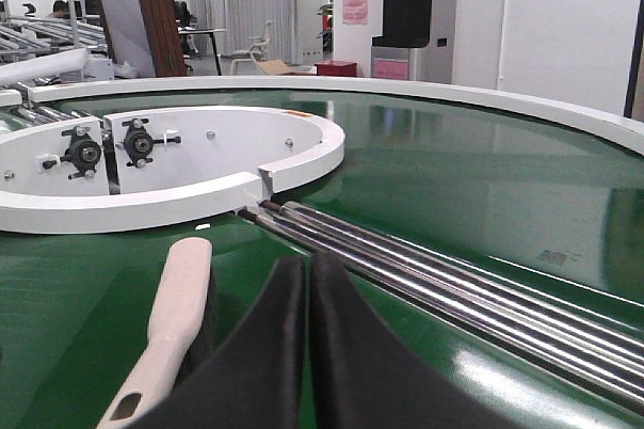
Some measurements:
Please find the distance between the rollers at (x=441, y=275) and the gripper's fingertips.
42.7 cm

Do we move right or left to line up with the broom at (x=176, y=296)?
Left

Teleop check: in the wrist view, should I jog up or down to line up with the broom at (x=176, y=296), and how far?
Down 16.1 cm

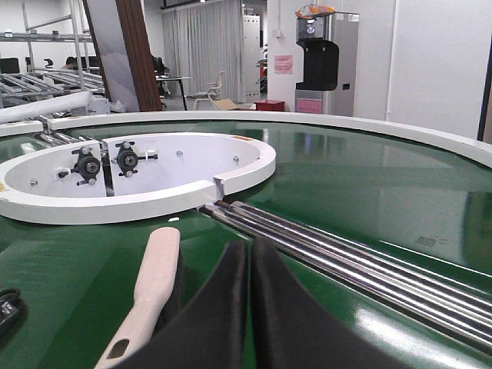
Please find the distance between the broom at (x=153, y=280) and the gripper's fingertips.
27.0 cm

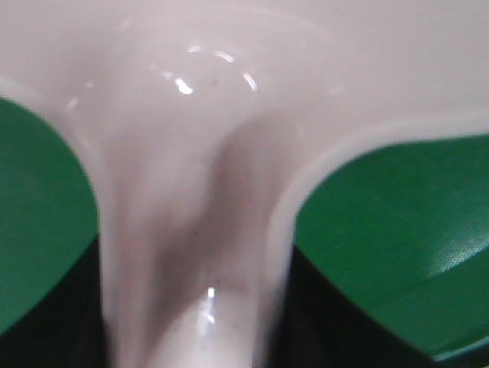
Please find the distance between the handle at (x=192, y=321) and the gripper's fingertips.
2.5 cm

